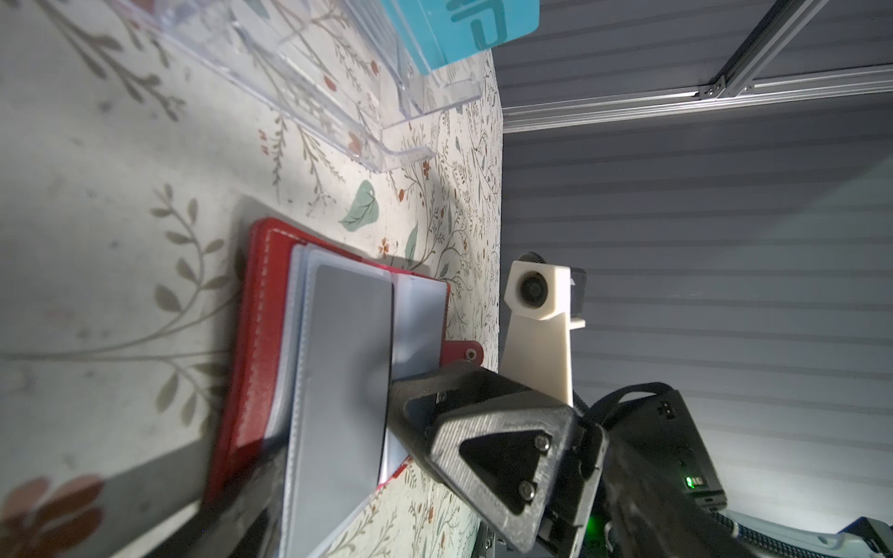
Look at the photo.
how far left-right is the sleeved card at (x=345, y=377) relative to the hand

3.7 centimeters left

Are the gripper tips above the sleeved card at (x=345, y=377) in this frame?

no

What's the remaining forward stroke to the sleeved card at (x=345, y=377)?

about 2.9 centimeters

